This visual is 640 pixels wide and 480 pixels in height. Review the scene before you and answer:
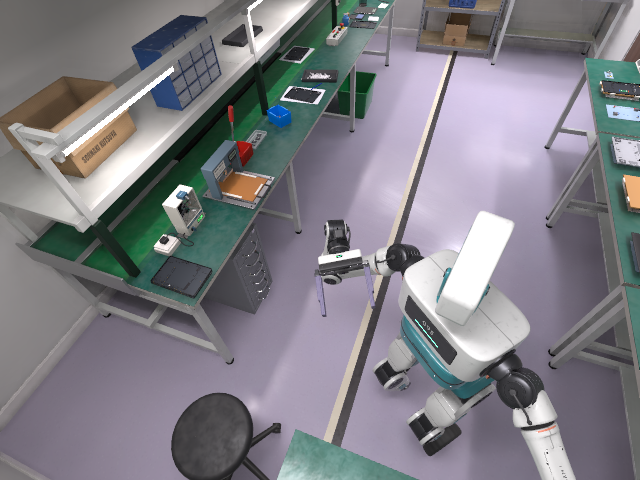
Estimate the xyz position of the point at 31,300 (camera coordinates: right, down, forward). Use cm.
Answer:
(-162.4, 34.0, 201.9)

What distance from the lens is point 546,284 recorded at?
2.432 metres

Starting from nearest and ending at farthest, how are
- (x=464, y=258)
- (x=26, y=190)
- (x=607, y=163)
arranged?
(x=464, y=258) → (x=26, y=190) → (x=607, y=163)

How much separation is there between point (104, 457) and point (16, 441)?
1.763ft

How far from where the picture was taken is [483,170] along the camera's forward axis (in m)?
3.189

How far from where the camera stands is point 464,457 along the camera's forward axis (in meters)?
1.827

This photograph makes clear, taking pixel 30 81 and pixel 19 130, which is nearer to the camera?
pixel 19 130

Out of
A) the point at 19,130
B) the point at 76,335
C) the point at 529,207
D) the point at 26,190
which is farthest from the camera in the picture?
the point at 529,207

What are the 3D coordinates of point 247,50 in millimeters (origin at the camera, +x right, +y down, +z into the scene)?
(-458, -1197, 2266)

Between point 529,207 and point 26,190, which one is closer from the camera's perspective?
point 26,190

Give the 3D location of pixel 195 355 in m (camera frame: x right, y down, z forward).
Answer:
(-0.779, 0.723, 2.244)

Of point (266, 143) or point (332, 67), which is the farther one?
point (332, 67)

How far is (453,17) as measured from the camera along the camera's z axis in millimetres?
4646

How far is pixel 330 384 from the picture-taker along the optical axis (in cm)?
209.0

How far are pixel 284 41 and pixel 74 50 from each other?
1924 mm

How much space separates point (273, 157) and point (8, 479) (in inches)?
79.25

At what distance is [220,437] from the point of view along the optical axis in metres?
1.438

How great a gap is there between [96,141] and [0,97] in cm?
56.2

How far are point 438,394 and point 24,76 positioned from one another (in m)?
2.361

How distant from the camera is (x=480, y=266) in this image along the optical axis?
707 millimetres

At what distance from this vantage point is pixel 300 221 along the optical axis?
2.772m

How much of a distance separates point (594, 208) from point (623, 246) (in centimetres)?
115.2

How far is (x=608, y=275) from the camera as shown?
7.161ft
